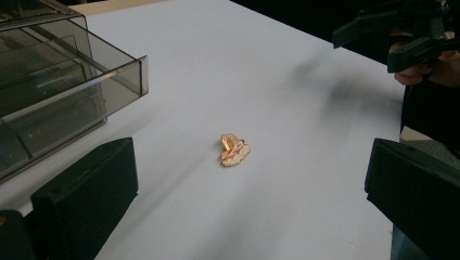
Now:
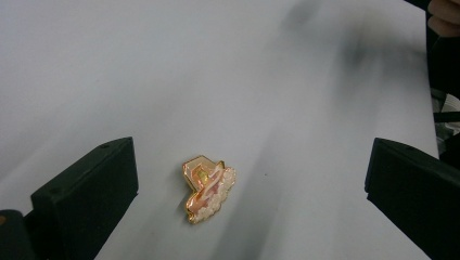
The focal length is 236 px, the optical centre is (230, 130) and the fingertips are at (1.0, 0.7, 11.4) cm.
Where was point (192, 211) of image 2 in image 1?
[224, 159]
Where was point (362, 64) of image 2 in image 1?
[346, 102]
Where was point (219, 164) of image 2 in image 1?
[241, 140]
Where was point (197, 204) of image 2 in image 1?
[228, 156]
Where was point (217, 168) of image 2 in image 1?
[240, 142]
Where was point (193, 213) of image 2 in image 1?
[225, 160]
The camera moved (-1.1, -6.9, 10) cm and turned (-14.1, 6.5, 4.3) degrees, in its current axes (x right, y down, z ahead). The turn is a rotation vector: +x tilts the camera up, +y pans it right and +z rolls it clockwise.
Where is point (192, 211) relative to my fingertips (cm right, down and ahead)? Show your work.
Same point in image 1: (224, 159)
Lens distortion: small
Corrected for the turn = (224, 159) rotated by (14.1, -6.5, -4.3) degrees = (197, 102)
Shift in y = 102 − 211 = -109 px
Pixels from centre = 102 − 130 = -28 px
Depth = (focal length × move down − pixels from centre × move ahead) / shift = (236 × (-6.9) − (-28) × 10) / (-109) = (-1628.4 − (-280)) / (-109) = -1348.4 / (-109) = 12.4 cm
Right of the camera = (x − centre x) × depth / focal length = (192 − 230) × 12.4 / 236 = -2.0 cm
Down from the camera = (y − centre y) × depth / focal length = (211 − 130) × 12.4 / 236 = 4.3 cm
From the fingertips = (right, down, depth) − fingertips = (-2.0, 4.3, 12.4) − (1.0, 0.7, 11.4) = (-3.0, 3.6, 1.0) cm
Would the fingertips close on that exact spot? no
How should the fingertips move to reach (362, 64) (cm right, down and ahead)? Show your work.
Same point in image 1: (346, 102)
Lens distortion: small
Corrected for the turn = (346, 102) rotated by (14.1, -6.5, -4.3) degrees = (316, 35)
Shift in x = 316 − 362 = -46 px
Pixels from centre = 316 − 230 = 86 px
Depth = (focal length × move right − pixels from centre × move ahead) / shift = (236 × (-1.1) − 86 × 10) / (-46) = (-259.6 − 860) / (-46) = -1119.6 / (-46) = 24.3 cm
Right of the camera ≈ 13.8 cm
Down from the camera ≈ -6.8 cm
From the fingertips = (right, down, depth) − fingertips = (13.8, -6.8, 24.3) − (1.0, 0.7, 11.4) = (12.8, -7.5, 12.9) cm
Would the fingertips close on that exact spot? no
